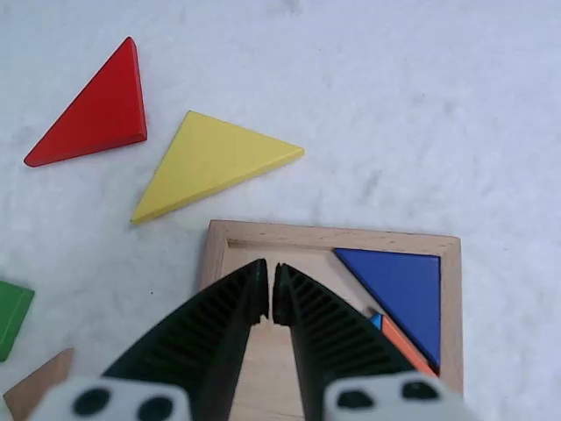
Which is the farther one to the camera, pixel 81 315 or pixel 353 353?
pixel 81 315

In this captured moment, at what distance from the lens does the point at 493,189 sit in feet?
0.637

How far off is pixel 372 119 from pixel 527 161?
0.079 metres

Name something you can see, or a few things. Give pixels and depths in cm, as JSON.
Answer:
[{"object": "blue triangle", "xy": [399, 285], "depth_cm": 17.9}]

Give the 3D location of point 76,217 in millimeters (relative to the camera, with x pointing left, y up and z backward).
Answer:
(112, -4, -208)

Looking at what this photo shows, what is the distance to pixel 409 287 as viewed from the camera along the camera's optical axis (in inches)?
7.03

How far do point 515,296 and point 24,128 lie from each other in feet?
0.892

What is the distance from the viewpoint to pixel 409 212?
0.195 m

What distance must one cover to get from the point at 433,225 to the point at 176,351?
143 mm

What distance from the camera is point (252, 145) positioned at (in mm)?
202

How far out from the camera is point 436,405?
0.235ft

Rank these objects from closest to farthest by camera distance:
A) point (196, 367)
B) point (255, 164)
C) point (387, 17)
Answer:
point (196, 367)
point (255, 164)
point (387, 17)

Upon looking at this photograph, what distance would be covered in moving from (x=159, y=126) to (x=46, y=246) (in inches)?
3.37

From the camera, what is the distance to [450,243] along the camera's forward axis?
0.182 meters

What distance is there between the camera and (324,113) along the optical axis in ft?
0.703

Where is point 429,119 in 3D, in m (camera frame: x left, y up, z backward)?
(-0.073, 0.048, -0.208)

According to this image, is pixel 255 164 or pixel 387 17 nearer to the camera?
pixel 255 164

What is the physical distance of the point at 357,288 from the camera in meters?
0.185
